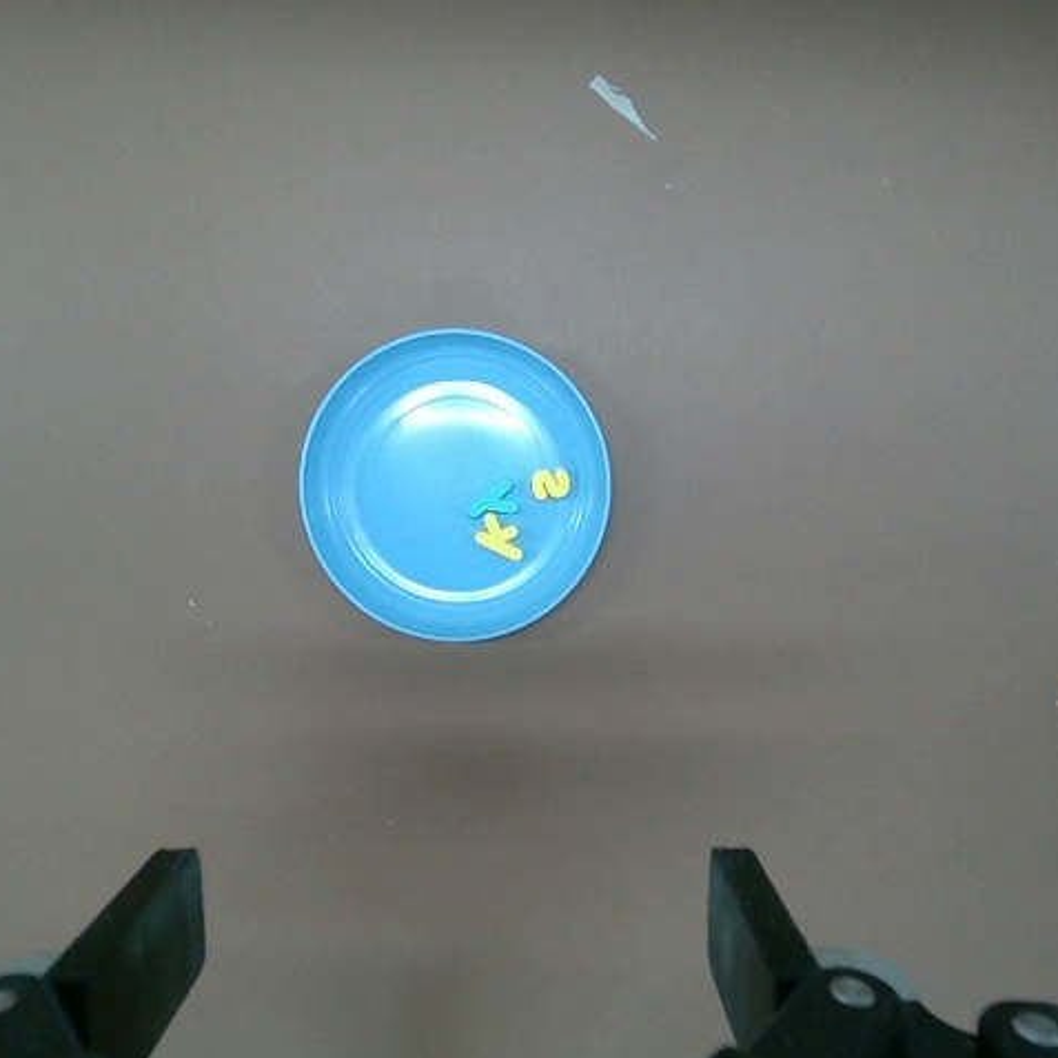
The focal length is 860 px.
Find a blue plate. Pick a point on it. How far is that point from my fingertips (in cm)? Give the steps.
Where the fingertips would meet: at (458, 867), depth ≈ 16.4 cm
Blue plate: at (453, 471), depth ≈ 56.0 cm
Forward = object depth - fingertip depth = 56.0 - 16.4 = 39.6 cm
Right of the fingertips ≈ -2.8 cm
Down from the fingertips ≈ -10.8 cm
Total distance = √(forward² + right² + down²) = √(39.6² + (-2.8)² + (-10.8)²) = 41.1 cm
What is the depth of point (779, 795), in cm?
58.2
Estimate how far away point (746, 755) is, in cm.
57.9
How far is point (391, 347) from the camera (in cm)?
53.5
